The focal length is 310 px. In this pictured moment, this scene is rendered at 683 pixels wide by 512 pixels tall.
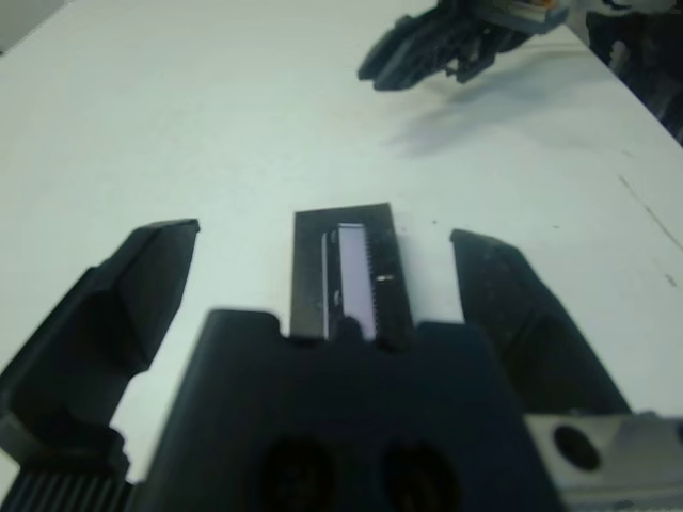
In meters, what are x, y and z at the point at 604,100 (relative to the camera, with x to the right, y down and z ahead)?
(0.218, -0.123, 0.239)

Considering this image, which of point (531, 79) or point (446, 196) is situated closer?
point (446, 196)

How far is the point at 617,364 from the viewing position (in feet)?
0.457

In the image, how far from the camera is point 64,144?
12.40 inches

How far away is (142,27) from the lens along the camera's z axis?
0.487 meters

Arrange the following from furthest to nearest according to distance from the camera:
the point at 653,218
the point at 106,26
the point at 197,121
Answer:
the point at 106,26, the point at 197,121, the point at 653,218

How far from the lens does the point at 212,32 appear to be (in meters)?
0.428

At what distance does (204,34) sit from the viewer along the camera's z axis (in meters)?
0.427

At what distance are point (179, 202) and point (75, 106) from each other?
0.253m

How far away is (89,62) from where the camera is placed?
433mm

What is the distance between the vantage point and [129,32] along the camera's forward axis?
1.579 ft

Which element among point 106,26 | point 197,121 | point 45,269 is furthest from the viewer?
point 106,26

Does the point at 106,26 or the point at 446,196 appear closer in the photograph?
the point at 446,196

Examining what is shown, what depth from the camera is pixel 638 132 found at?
0.216m

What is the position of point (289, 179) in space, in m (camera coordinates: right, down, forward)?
(-0.027, -0.060, 0.239)

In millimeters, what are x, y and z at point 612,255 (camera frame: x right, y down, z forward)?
(155, -1, 168)

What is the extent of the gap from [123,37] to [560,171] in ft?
1.979

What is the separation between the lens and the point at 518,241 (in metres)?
0.182

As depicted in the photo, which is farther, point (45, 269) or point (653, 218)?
point (45, 269)

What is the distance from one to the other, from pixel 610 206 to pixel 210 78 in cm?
38.3

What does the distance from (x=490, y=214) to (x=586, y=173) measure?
0.074 metres

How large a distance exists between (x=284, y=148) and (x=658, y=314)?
10.08 inches

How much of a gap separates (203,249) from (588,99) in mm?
314
